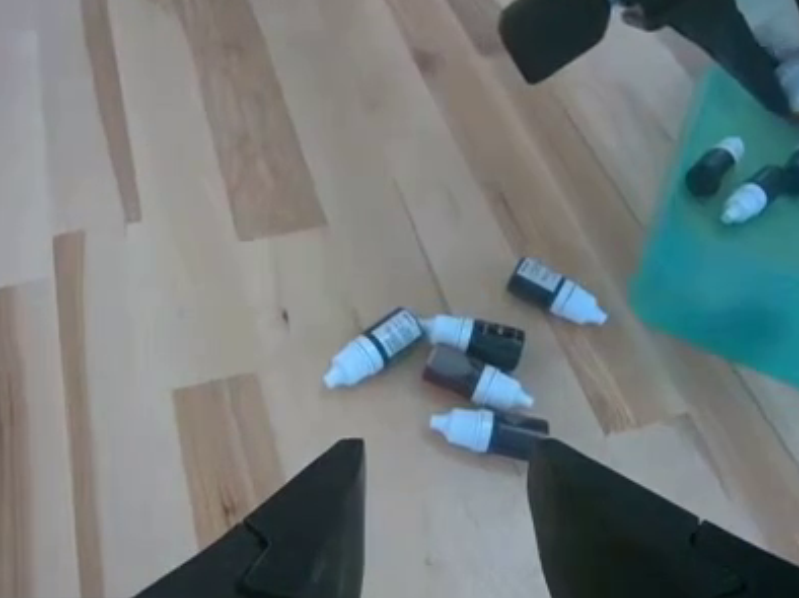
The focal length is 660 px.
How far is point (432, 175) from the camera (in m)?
0.367
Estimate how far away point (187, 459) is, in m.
0.272
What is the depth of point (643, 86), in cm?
42.0
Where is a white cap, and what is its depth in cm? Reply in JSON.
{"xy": [461, 426], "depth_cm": 27.3}
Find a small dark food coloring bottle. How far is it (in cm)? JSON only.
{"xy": [493, 343], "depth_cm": 29.3}
